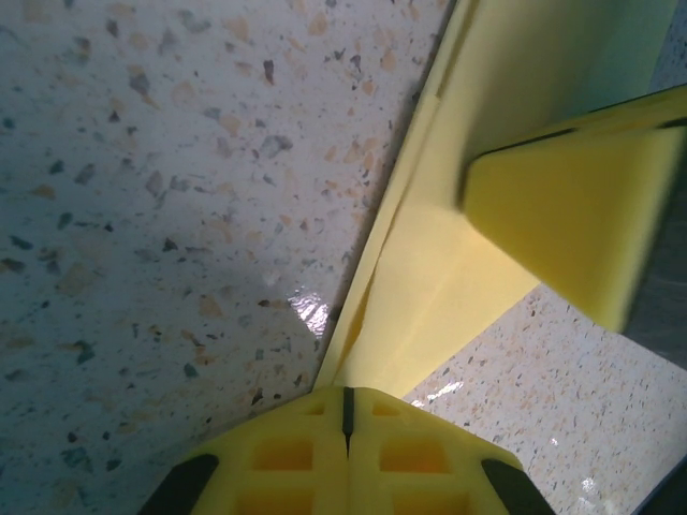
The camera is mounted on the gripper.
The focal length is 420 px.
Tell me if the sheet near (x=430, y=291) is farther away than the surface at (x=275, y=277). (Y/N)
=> Y
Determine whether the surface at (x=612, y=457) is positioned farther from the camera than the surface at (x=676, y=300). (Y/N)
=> Y
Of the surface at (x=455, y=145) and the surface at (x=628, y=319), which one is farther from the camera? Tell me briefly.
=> The surface at (x=455, y=145) is further.
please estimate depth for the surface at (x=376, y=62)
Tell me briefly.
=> Roughly 0.080 m from the viewpoint.
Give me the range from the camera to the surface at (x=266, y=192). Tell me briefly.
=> Maybe 0.074 m.
